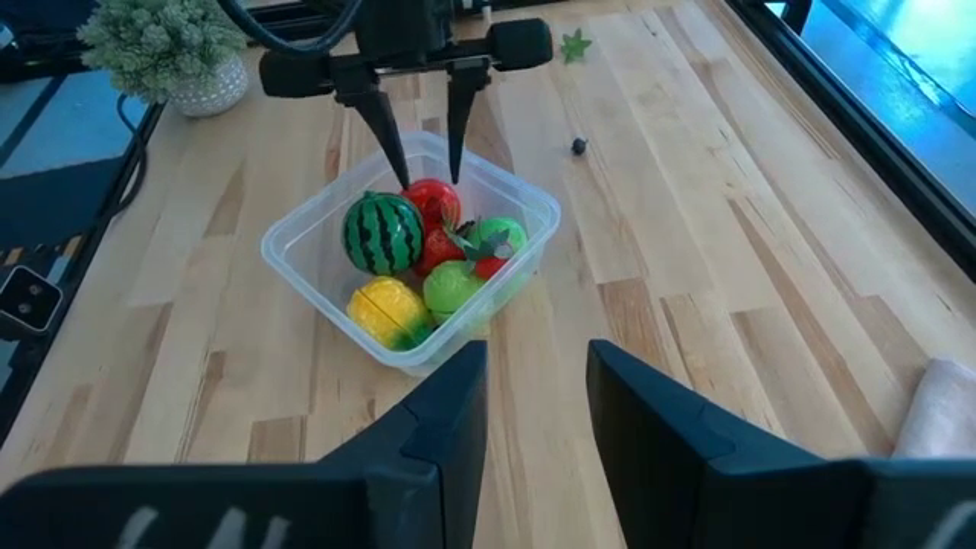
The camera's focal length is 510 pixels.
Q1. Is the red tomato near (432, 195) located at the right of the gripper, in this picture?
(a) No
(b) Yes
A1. a

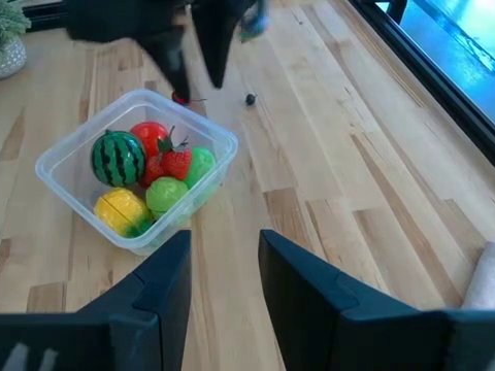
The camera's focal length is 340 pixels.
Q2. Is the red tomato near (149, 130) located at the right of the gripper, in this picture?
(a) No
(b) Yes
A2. a

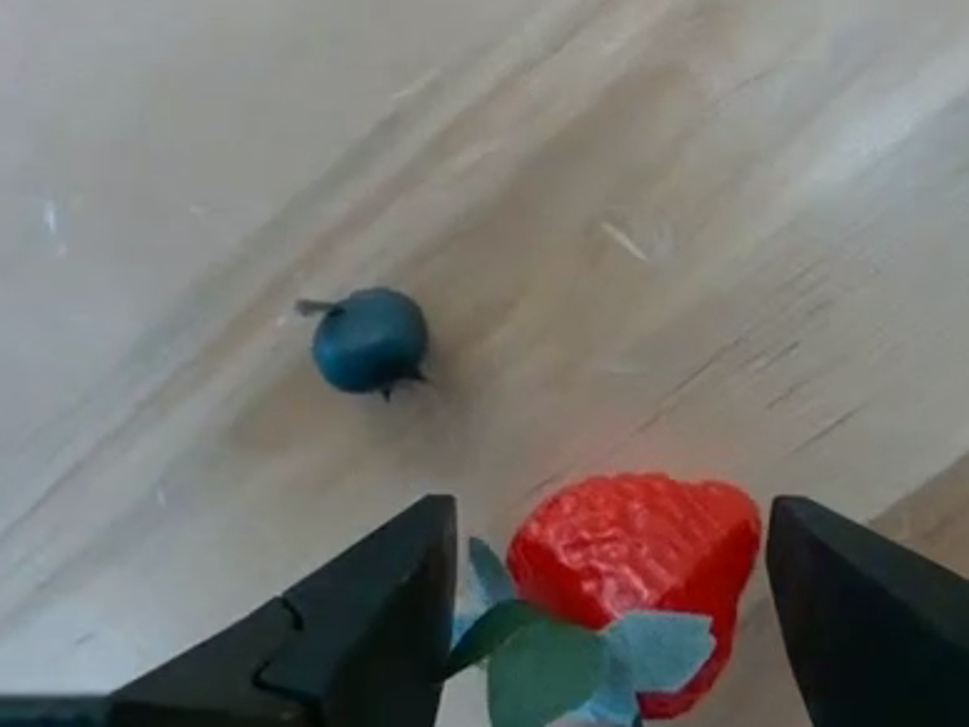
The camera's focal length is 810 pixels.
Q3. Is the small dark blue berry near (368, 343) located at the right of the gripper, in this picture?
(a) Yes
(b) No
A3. b

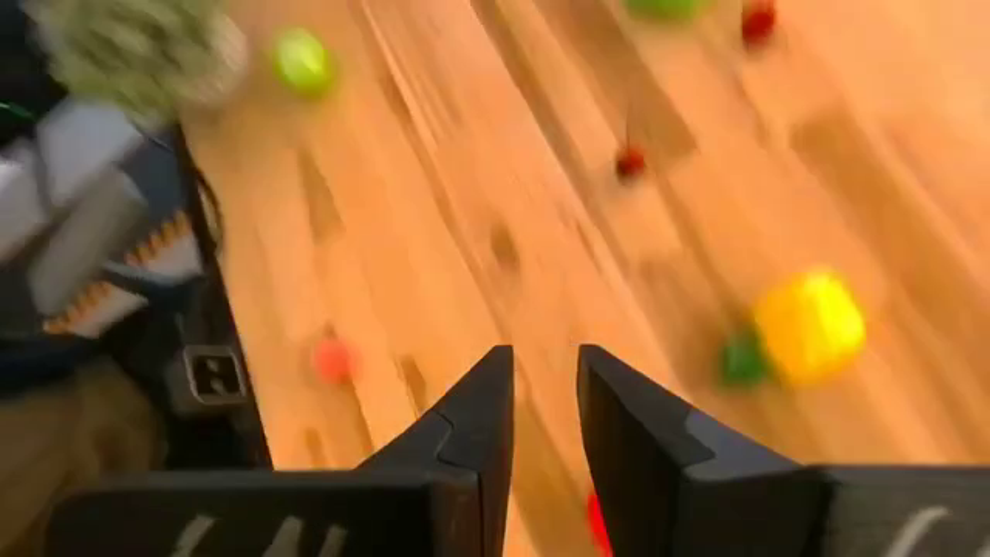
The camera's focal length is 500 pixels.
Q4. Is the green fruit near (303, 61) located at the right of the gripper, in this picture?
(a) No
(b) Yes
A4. a

